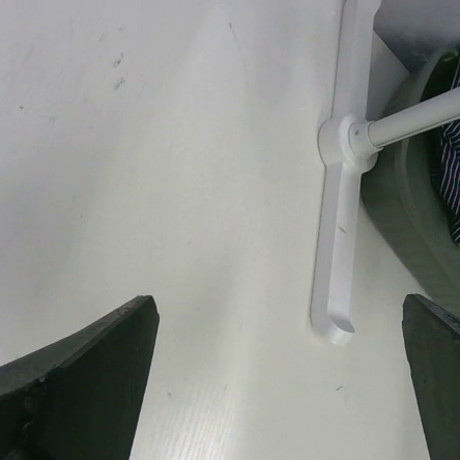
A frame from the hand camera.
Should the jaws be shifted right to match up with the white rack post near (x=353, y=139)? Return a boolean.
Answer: True
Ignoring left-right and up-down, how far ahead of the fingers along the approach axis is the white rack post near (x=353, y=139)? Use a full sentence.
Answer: The forward offset of the white rack post near (x=353, y=139) from the gripper's fingertips along the tool axis is 0.251 m.
